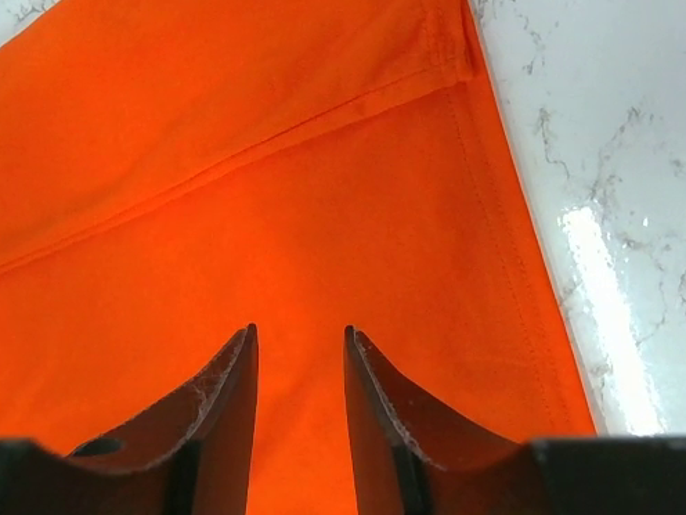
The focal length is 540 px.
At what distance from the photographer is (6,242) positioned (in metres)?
0.315

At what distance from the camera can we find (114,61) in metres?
0.270

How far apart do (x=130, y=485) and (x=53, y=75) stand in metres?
0.299

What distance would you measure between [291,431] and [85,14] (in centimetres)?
23.8

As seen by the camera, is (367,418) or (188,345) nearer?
(367,418)

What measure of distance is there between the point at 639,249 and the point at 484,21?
0.109 meters

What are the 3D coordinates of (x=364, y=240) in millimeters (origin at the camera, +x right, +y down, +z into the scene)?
(9, -8, 249)

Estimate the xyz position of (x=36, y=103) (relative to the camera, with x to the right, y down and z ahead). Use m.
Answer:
(-0.170, -0.086, 0.289)

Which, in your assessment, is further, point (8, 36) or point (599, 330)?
point (8, 36)

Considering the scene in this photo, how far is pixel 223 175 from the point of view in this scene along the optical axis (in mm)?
262

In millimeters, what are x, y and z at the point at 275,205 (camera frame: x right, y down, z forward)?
(-32, -25, 259)

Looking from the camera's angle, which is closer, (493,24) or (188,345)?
(493,24)

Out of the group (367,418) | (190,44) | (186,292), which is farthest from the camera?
(186,292)

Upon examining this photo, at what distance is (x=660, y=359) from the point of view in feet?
0.730

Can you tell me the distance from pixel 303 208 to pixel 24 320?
8.09 inches

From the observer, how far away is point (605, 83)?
0.212 m

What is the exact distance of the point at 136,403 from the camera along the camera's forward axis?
1.014ft

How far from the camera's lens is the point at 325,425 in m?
0.272

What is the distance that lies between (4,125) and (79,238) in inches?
3.13

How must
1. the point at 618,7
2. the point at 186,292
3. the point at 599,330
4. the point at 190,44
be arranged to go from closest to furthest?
the point at 618,7 < the point at 599,330 < the point at 190,44 < the point at 186,292

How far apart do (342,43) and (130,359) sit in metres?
0.207

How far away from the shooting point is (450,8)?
21.5 cm

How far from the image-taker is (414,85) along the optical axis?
0.735ft
